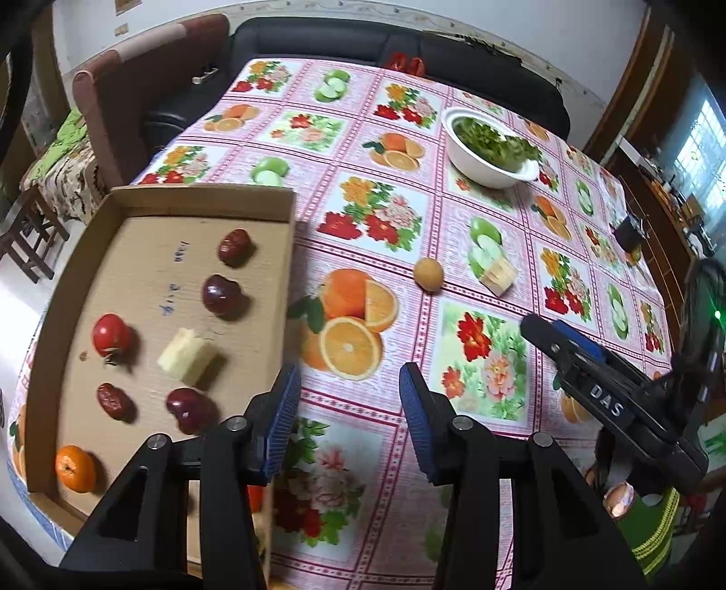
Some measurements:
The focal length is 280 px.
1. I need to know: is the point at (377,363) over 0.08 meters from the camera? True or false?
True.
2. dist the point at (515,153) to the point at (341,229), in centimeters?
~25.3 centimeters
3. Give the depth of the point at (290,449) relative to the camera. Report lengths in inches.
It's roughly 6.3 inches from the lens.
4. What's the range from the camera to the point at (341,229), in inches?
It's 9.9 inches away.
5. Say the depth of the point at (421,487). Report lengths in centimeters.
Depth: 15.5 centimeters.
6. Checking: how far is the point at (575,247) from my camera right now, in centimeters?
It's about 29.4 centimeters away.
